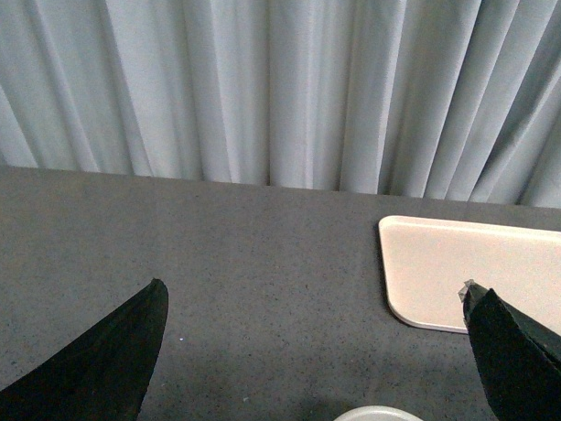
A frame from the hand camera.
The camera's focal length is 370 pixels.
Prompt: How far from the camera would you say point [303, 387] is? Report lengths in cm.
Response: approximately 33.1cm

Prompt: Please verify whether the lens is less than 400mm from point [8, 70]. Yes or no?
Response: no

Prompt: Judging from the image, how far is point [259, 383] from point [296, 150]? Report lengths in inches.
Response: approximately 16.2in

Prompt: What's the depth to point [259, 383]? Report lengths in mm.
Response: approximately 334mm

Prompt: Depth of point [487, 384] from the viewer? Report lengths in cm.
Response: approximately 8.8cm

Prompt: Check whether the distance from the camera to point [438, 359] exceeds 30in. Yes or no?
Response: no

